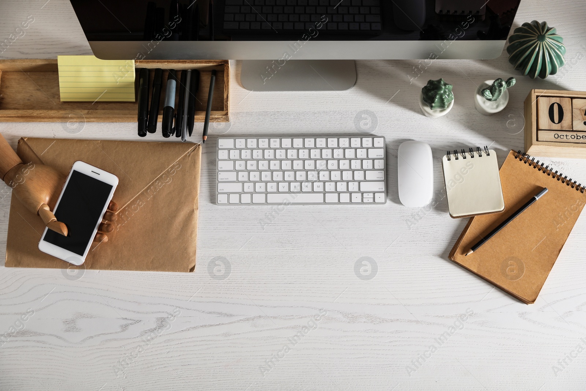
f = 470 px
The camera depth at the white smartphone at pixel (80, 212) is 74 cm.
To grasp the white smartphone at pixel (80, 212), the gripper must open about 8 cm.
End to end, the white smartphone at pixel (80, 212) spans about 15 cm.
The white wireless keyboard at pixel (300, 170) has a depth from the camera of 78 cm.
